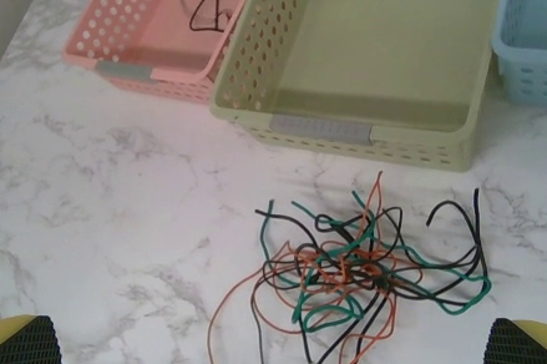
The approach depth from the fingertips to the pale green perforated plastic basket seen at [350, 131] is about 25 centimetres.
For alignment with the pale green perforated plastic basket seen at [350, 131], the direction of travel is right.
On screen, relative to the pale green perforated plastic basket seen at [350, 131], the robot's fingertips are lower.
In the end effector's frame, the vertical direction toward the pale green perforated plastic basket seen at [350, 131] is down.
